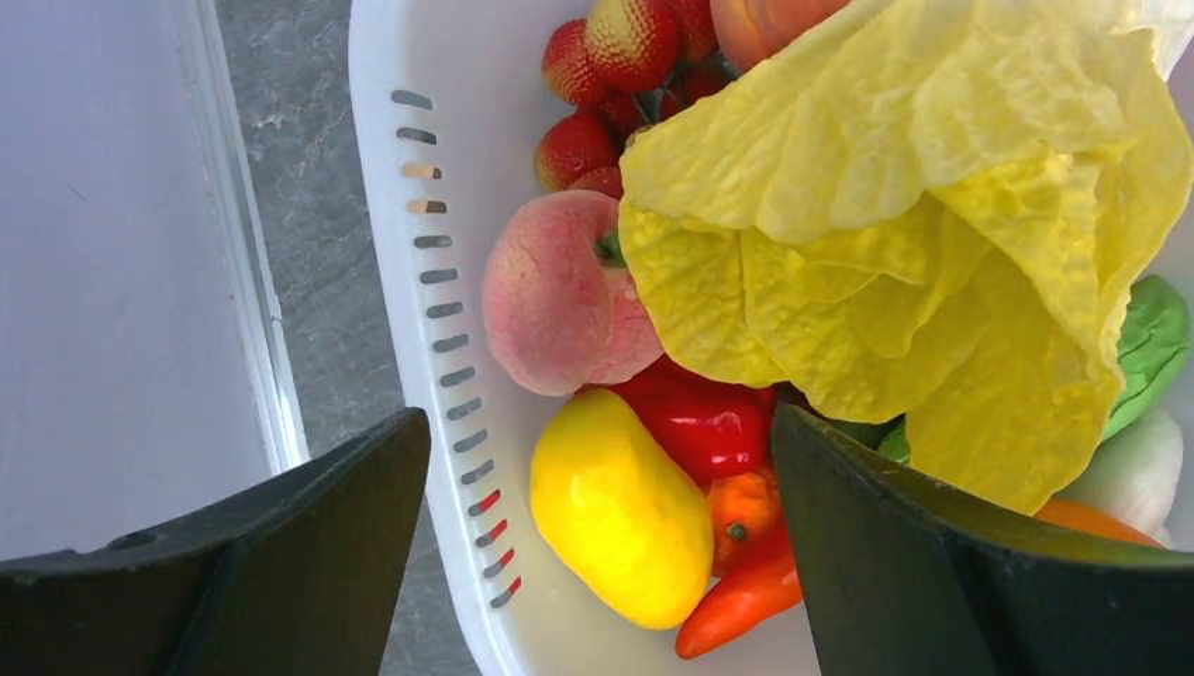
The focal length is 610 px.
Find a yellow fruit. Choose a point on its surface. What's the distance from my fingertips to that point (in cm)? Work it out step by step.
Where the fingertips would meet: at (598, 415), depth ~ 14.9 cm
Yellow fruit: at (620, 513), depth ~ 21.9 cm
Forward = object depth - fingertip depth = 21.9 - 14.9 = 7.0 cm
Right of the fingertips ~ 0.7 cm
Down from the fingertips ~ 4.4 cm
Total distance = sqrt(forward**2 + right**2 + down**2) = sqrt(7.0**2 + 0.7**2 + 4.4**2) = 8.3 cm
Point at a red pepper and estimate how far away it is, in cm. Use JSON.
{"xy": [756, 592], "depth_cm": 25.7}
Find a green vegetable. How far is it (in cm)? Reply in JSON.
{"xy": [1155, 334], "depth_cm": 19.7}
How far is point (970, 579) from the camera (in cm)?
6.7
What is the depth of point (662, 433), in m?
0.259
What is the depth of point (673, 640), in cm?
27.0
